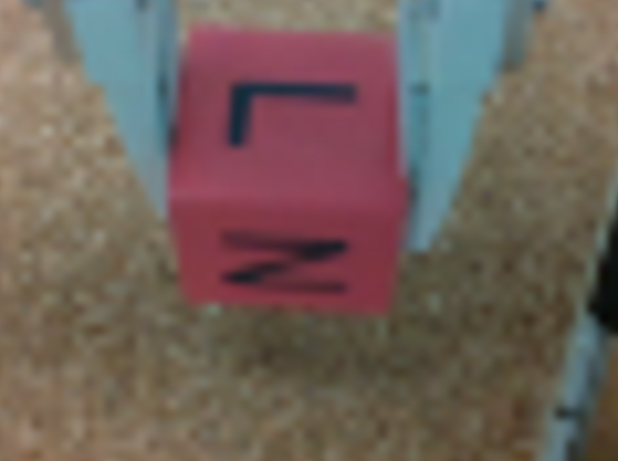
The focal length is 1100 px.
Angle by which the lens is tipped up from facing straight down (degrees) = 31
